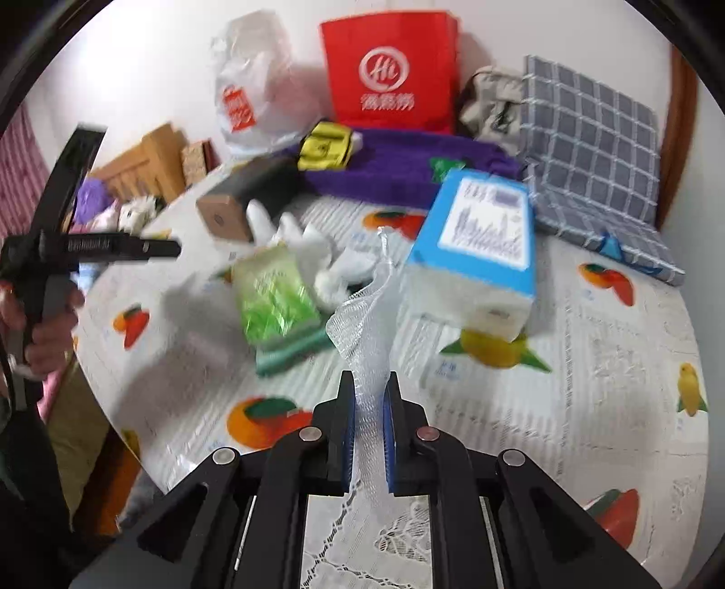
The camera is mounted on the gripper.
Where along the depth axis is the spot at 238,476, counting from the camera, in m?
Depth: 0.06 meters.
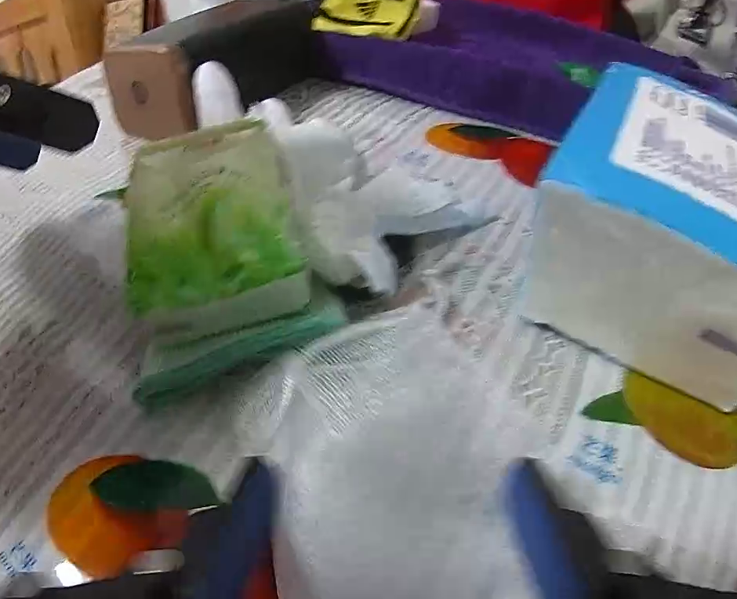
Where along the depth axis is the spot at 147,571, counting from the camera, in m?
Depth: 0.07 meters.
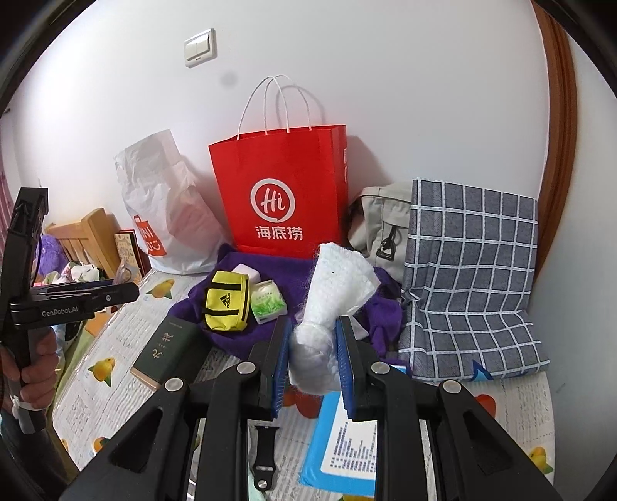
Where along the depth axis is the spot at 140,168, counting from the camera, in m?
Depth: 0.33 meters.
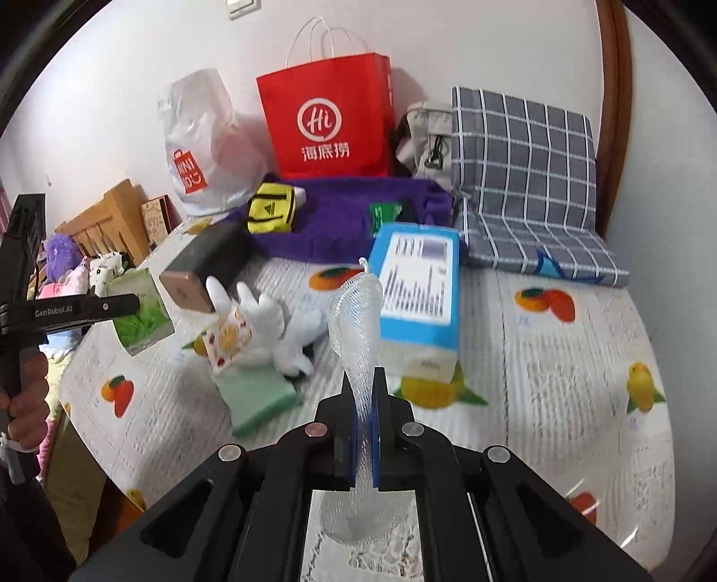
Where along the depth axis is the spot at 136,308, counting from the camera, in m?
Depth: 0.19 meters.
